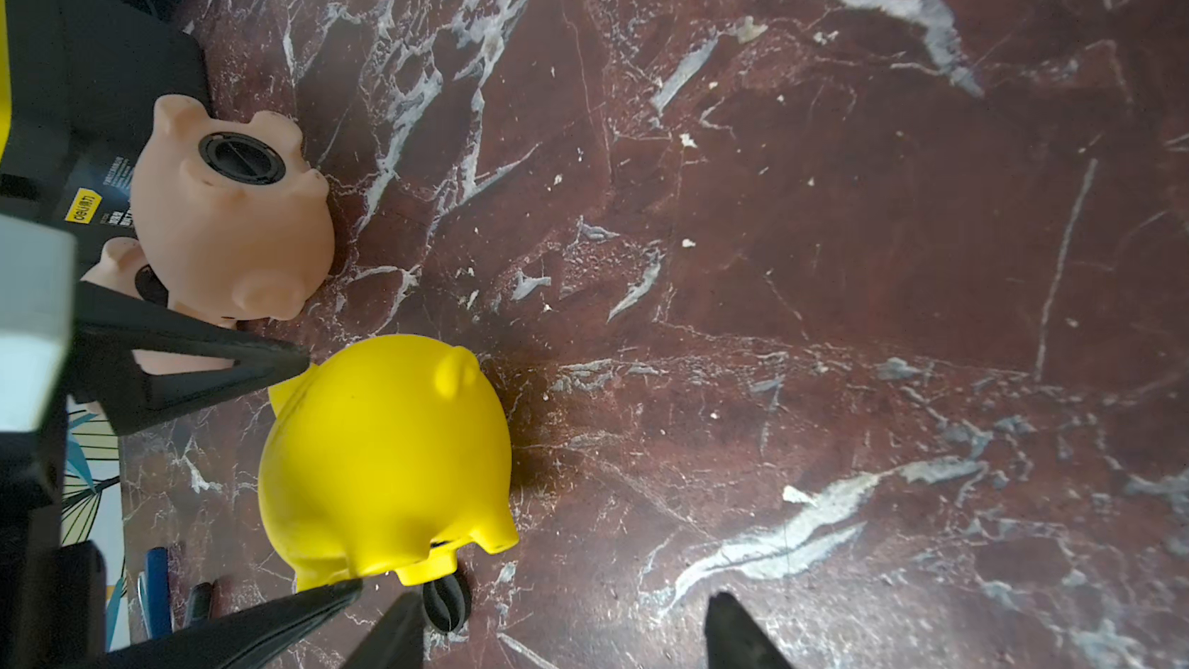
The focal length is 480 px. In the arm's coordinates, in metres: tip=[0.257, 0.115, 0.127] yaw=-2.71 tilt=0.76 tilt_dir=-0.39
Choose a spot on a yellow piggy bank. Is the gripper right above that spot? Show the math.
Yellow piggy bank: pixel (385, 459)
Where the gripper would land: (722, 496)
Error right in the image ≈ -0.099 m
Error up in the image ≈ 0.016 m
Image right, in the arm's axes = (cos(yaw), sin(yaw)) = (cos(-2.71), sin(-2.71)) = (-0.908, -0.418)
Image up, in the arm's axes = (-sin(yaw), cos(yaw)) = (0.418, -0.908)
Move = error right * image right + error up * image up = -0.099 * (-0.908, -0.418) + 0.016 * (0.418, -0.908) = (0.097, 0.027) m
New position = tip + move = (0.257, 0.115) + (0.097, 0.027) = (0.354, 0.142) m
Length of the move = sqrt(0.097^2 + 0.027^2) = 0.101 m
Lined up (within 0.02 m)? 0.101 >= 0.02, so no
